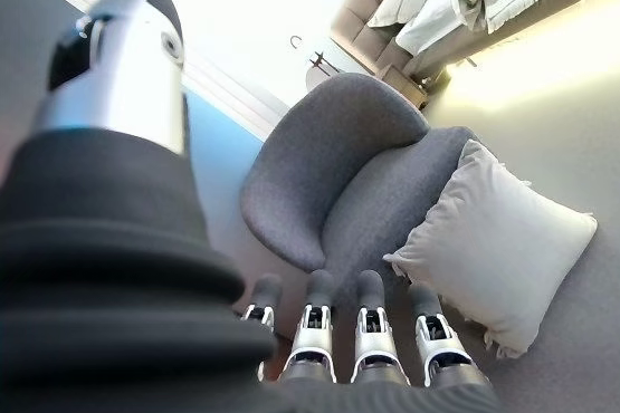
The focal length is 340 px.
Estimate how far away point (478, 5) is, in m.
1.483
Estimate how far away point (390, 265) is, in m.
0.910
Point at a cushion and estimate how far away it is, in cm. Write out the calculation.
Position in the image: (495, 246)
Endpoints: (454, 305), (536, 193)
Size in pixels = √((536 - 454)² + (305 - 193)²) = 139 px
Actual size ≈ 31.9 cm
Depth = focal length × actual size / size in pixels = 340 × 31.9 / 139 = 78.0 cm
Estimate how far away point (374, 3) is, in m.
2.296
